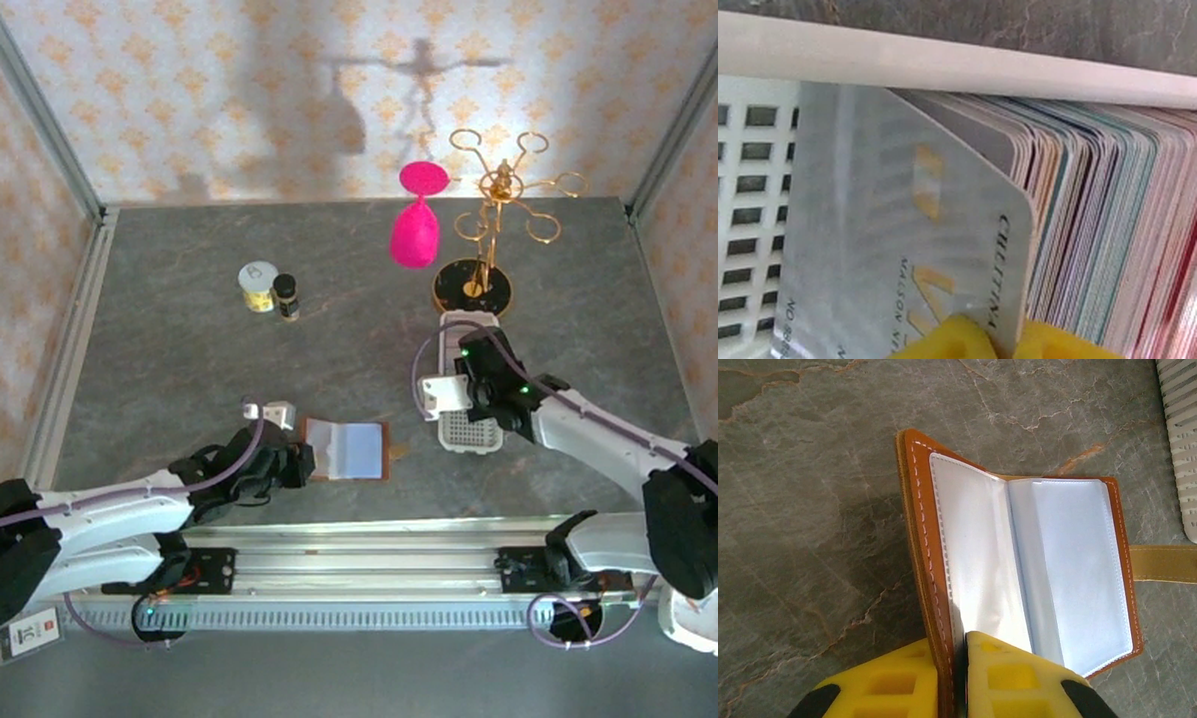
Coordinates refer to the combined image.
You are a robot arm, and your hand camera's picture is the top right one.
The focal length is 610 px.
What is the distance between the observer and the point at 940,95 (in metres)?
0.10

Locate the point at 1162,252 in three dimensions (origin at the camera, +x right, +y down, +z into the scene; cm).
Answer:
(4.6, 1.6, 13.4)

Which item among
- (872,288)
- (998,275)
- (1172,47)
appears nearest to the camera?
(998,275)

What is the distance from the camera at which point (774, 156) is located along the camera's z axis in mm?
131

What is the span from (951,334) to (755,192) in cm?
6.4

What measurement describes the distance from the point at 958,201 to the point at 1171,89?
0.227ft

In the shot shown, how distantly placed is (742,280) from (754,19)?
7.8cm

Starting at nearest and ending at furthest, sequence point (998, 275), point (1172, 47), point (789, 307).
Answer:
point (998, 275) → point (789, 307) → point (1172, 47)

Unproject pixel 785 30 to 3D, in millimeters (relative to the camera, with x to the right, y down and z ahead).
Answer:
(-23, -20, 81)

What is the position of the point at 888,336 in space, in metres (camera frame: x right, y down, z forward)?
(-0.012, 0.028, 0.112)

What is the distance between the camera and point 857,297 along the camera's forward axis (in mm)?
119

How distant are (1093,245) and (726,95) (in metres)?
0.08

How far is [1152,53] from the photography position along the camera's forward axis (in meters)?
0.19

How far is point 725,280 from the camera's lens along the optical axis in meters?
0.14

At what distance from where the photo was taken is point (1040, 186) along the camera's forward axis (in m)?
0.10

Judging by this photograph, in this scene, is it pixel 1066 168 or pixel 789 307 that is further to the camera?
pixel 789 307

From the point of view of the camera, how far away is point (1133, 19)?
18.1 cm

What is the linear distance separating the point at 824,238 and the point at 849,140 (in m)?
0.02

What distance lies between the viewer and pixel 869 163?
11.0 cm

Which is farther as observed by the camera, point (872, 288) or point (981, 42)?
point (981, 42)

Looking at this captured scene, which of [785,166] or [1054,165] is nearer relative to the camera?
[1054,165]

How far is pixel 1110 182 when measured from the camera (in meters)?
0.11
